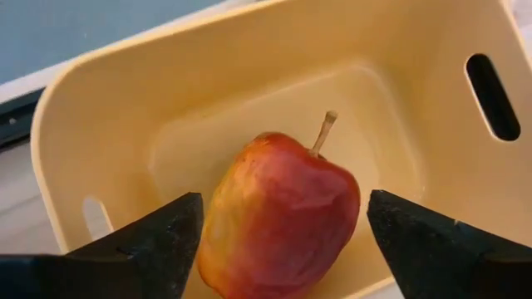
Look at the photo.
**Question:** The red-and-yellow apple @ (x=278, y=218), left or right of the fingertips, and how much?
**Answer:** Probably 4 millimeters to the left.

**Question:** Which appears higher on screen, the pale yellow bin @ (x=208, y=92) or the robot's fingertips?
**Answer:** The pale yellow bin @ (x=208, y=92) is higher in the image.

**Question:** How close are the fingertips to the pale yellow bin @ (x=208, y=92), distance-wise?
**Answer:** The pale yellow bin @ (x=208, y=92) is 86 millimeters away.

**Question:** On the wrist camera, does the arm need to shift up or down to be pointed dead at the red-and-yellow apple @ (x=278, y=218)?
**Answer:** That's a move down.

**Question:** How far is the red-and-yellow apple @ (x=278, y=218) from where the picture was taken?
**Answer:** It's 116 millimeters away.

